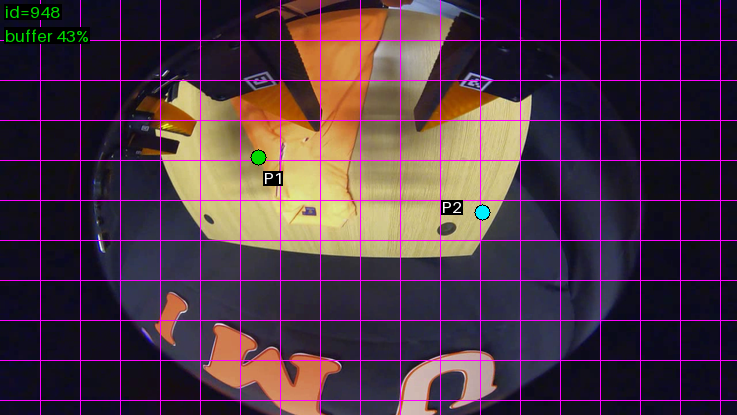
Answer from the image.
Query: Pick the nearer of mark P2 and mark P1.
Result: Mark P1
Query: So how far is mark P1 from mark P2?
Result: 617mm
